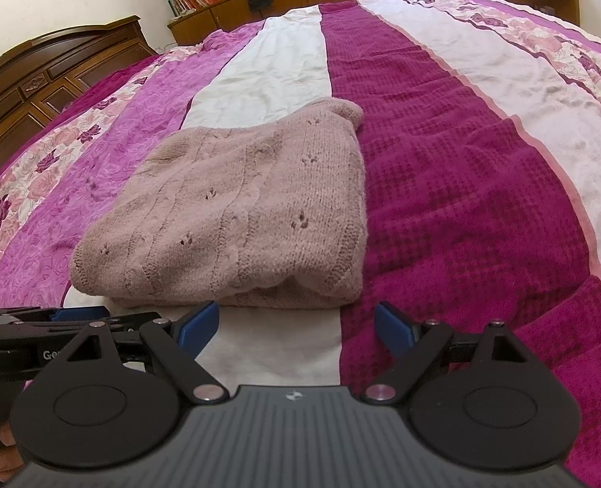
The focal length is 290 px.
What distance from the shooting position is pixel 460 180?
184mm

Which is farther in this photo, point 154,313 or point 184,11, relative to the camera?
point 184,11

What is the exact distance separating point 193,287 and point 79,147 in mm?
775

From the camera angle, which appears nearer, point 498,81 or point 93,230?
point 93,230

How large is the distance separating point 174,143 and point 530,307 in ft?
1.145

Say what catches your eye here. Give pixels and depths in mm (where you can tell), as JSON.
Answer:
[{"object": "dark wooden headboard", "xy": [47, 86]}, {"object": "bedspread", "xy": [452, 188], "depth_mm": 181}, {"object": "sweater", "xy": [238, 215], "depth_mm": 169}]

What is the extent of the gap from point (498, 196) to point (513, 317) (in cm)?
8.1

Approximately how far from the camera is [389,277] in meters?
0.169

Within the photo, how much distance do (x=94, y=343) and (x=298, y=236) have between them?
10.5cm

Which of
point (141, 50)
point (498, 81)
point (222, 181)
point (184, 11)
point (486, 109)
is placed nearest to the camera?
point (222, 181)

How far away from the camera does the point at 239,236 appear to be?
0.532 ft

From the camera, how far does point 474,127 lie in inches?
8.56

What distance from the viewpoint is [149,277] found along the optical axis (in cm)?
17.3

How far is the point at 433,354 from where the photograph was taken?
0.231 feet

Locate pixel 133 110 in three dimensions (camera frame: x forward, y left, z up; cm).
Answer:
(61.1, 43.5, 34.6)

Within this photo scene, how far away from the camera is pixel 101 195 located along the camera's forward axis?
37.6cm

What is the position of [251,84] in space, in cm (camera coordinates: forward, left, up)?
(48.6, 9.2, 30.1)

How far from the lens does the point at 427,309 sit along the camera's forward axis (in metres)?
0.150
